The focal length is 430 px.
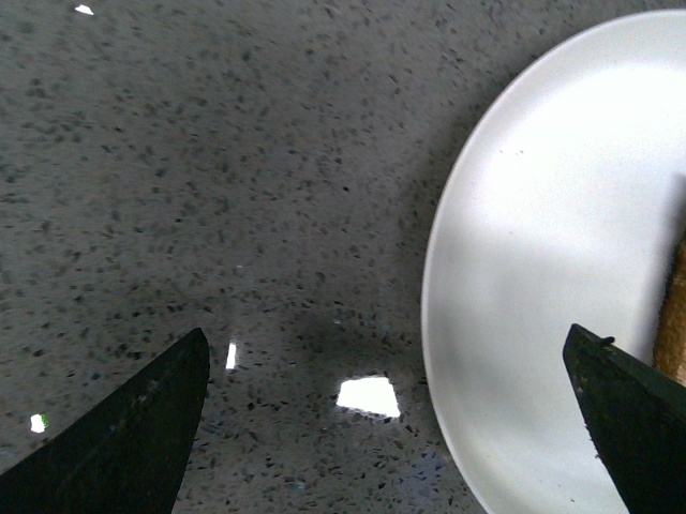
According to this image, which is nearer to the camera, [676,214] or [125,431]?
[125,431]

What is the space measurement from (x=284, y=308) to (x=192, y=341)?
3.5cm

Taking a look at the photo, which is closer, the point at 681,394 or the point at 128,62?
the point at 681,394

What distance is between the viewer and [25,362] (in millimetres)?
113

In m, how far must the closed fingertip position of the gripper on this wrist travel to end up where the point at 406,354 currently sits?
0.03

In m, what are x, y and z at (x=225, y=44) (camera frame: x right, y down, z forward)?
(-0.034, -0.064, 0.124)

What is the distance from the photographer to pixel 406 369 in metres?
0.13

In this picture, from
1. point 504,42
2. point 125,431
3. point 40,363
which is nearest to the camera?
point 125,431

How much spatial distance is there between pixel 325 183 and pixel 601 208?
0.308 ft

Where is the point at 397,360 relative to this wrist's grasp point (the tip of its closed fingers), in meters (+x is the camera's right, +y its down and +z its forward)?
(0.006, 0.011, 0.029)

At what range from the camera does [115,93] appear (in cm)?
11.9

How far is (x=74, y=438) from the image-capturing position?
0.07 metres

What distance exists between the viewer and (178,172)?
0.12 meters

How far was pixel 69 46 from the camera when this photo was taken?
0.12 m

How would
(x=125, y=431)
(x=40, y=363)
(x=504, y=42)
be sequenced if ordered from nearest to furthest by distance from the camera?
1. (x=125, y=431)
2. (x=40, y=363)
3. (x=504, y=42)

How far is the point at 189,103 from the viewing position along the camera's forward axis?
0.12 meters

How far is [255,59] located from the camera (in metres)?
0.13

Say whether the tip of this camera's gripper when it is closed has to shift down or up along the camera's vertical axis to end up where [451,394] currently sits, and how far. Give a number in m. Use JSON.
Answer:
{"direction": "down", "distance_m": 0.021}

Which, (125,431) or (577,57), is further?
(577,57)

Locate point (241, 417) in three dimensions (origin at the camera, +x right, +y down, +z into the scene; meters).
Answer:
(-0.029, 0.044, 0.122)

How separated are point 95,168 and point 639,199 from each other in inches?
6.79

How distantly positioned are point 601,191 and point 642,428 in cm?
9.2

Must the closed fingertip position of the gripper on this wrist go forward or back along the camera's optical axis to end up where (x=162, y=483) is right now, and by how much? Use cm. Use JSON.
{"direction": "back", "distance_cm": 2.2}

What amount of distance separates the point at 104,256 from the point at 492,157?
0.385 feet

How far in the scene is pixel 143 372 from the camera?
8.2 cm

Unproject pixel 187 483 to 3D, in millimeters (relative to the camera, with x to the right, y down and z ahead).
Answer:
(-44, 62, 120)

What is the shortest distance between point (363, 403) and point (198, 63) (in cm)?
11.1
